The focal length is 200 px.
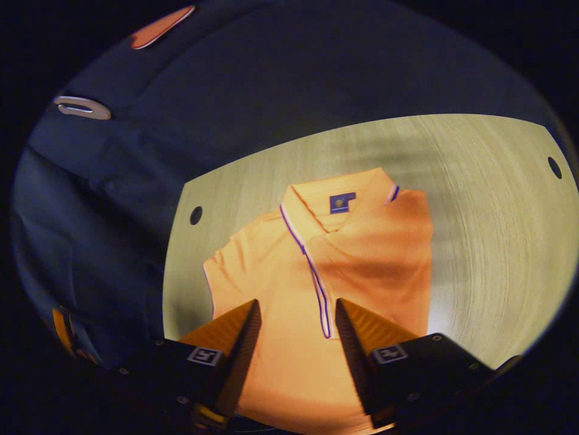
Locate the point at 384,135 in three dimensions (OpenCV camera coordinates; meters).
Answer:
(0.153, -0.153, 0.263)

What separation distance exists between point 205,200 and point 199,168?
0.124 m

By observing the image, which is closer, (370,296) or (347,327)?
(347,327)

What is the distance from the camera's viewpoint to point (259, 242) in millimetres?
303

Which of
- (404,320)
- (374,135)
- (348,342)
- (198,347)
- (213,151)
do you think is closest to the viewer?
(198,347)

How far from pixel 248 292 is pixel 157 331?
0.787 metres

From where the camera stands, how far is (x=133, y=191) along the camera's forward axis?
0.541 metres

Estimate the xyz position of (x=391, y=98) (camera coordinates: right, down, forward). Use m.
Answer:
(0.159, -0.216, 0.220)

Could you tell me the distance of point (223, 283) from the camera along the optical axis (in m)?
0.308

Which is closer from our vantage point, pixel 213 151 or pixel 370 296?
pixel 370 296

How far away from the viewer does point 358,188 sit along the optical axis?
9.85 inches

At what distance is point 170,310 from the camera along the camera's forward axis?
36.3 centimetres

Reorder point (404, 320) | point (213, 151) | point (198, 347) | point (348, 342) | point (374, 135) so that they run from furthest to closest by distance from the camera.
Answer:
point (213, 151), point (374, 135), point (404, 320), point (348, 342), point (198, 347)

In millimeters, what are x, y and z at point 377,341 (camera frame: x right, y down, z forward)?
(46, 74, 75)

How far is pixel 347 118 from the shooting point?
28.9 cm

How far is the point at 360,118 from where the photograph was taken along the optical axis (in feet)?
0.927

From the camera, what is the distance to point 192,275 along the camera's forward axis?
35.9 cm

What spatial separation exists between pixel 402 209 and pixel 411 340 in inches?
7.19

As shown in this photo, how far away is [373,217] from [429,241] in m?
0.078

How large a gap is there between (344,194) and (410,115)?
0.704 feet

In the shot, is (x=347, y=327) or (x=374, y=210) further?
(x=374, y=210)

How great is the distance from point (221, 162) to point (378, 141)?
0.374 metres

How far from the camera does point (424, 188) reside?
20.6 cm
